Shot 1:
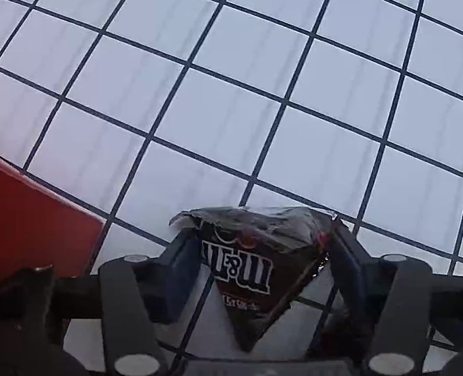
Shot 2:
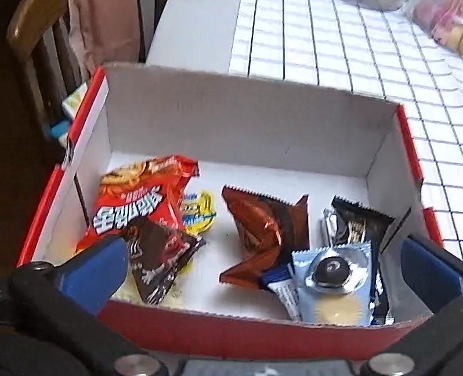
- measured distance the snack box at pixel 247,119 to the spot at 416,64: 369 mm
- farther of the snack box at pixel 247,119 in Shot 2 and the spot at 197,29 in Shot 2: the spot at 197,29 in Shot 2
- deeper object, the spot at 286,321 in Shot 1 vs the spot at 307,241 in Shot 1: the spot at 286,321 in Shot 1
